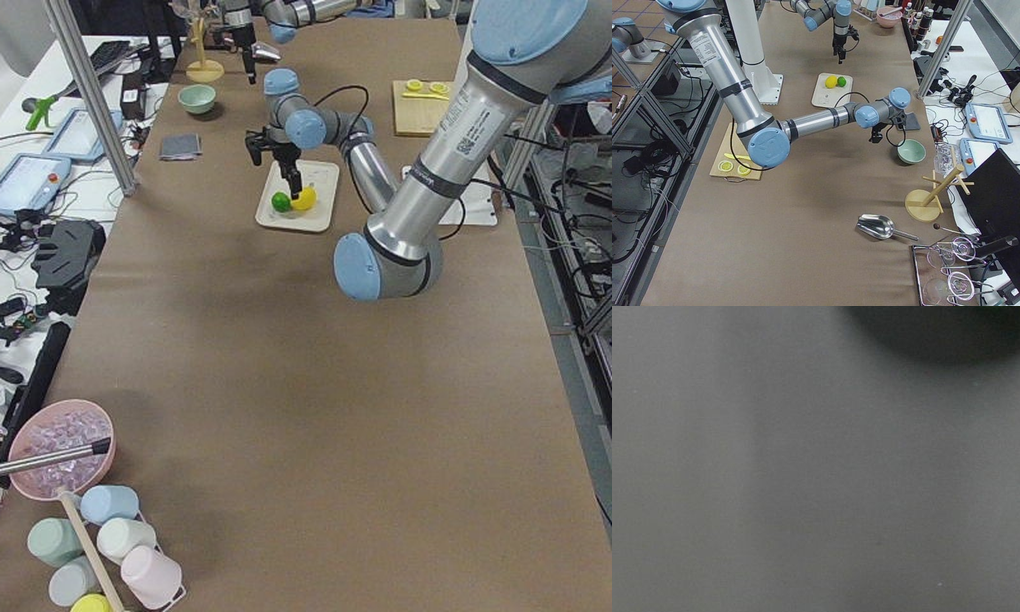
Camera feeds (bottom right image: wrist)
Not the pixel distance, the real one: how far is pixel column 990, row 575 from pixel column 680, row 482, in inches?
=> 7.6 in.
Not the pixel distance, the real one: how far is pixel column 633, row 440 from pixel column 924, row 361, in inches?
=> 7.4 in.
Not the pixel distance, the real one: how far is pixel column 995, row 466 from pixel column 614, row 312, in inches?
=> 9.8 in.
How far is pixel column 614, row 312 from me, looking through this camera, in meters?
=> 0.284 m.
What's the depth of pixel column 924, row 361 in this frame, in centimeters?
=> 24.7 cm.
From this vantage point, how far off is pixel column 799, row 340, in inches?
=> 10.3 in.
